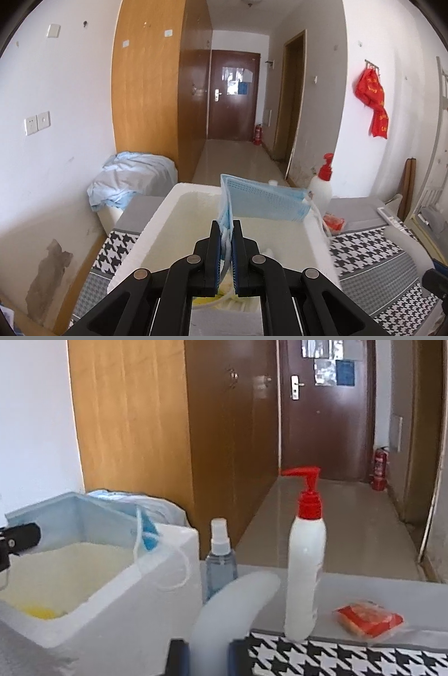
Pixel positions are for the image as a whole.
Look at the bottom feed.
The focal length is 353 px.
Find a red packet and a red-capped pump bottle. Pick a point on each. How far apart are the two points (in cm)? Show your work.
Red packet: at (372, 616), depth ≈ 39.2 cm
Red-capped pump bottle: at (305, 564), depth ≈ 35.6 cm
Offset across the image ≈ 11.8 cm
Depth offset = 39.2 - 35.6 = 3.6 cm
Total distance = √(offset across the image² + depth offset²) = √(11.8² + 3.6²) = 12.3 cm
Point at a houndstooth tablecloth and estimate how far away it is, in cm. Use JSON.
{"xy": [408, 673], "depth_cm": 33.2}
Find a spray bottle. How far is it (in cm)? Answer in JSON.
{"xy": [222, 559], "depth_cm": 42.3}
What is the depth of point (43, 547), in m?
0.265
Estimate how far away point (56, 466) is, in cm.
145.4
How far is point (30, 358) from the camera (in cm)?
115.1
